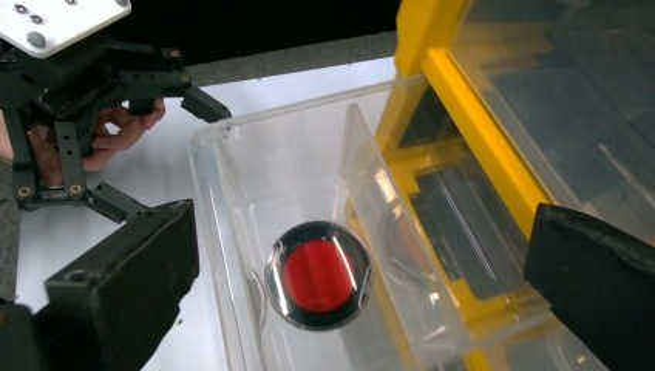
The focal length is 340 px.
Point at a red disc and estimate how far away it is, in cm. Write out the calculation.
Location: (319, 282)
Edge pixels: (318, 240), (318, 311)
Apparent span = 311 − 240 = 71 px
Actual span ≈ 3.9 cm
Distance from the camera = focal length × actual span ÷ apparent span = 340 × 3.9 ÷ 71 = 18.7 cm
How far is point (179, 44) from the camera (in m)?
1.100
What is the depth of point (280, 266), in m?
0.190
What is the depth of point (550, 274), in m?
0.080
